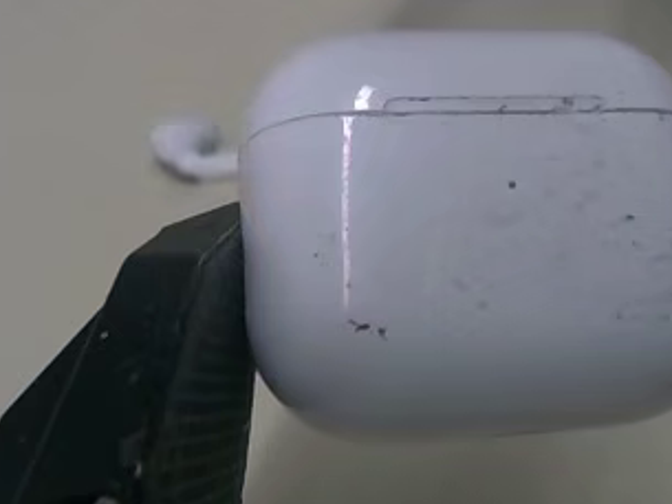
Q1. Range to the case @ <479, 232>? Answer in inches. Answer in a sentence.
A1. The case @ <479, 232> is at a depth of 3.1 in.

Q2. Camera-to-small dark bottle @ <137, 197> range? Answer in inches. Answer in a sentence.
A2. I can't see the small dark bottle here.

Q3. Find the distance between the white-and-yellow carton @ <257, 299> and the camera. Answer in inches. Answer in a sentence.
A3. This image doesn't seem to have a white-and-yellow carton in it.

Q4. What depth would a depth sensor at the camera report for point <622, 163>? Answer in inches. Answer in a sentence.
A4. Along the camera's viewing axis, point <622, 163> is 3.3 in out.

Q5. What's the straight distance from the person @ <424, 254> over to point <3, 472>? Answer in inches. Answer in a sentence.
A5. I can't tell, because I don't see any person.

